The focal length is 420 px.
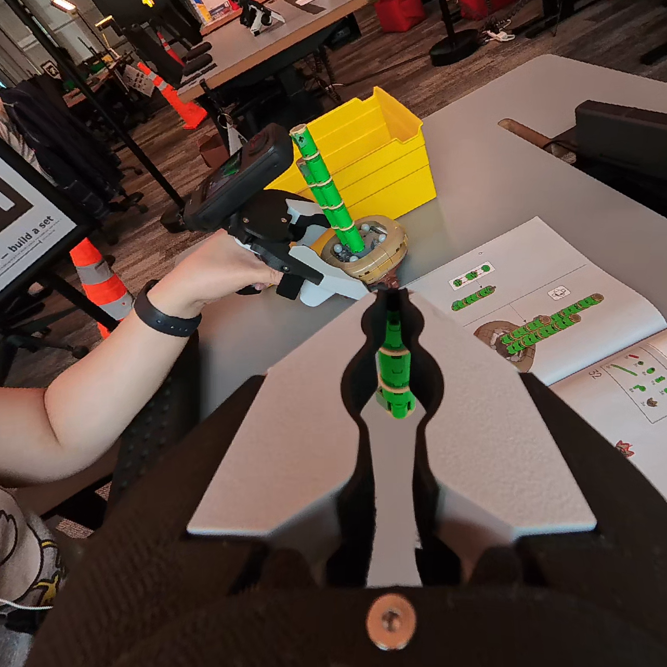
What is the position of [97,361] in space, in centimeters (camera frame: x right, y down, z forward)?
(-24.8, 3.0, 50.3)

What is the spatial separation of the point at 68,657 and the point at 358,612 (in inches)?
1.39

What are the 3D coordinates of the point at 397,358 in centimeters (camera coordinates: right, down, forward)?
(2.5, 0.9, 15.4)

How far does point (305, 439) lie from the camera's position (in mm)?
81

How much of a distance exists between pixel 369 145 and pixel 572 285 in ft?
1.456

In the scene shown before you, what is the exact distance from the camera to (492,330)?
360 mm

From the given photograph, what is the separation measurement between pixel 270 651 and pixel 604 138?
533 mm

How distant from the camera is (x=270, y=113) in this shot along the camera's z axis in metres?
1.943

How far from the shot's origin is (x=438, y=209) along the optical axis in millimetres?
528

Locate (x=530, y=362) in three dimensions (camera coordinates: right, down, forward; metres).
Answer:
(0.159, 0.023, 0.315)

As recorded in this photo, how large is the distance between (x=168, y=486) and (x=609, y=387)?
0.980 ft

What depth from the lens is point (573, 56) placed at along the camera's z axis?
2134 mm

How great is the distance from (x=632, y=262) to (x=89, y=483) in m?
0.738

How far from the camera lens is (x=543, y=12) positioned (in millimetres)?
2743

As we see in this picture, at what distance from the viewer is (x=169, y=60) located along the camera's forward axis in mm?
1825

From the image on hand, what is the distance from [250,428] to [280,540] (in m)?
0.025

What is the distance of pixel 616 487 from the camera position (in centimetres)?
6.3

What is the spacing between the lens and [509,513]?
0.063 metres
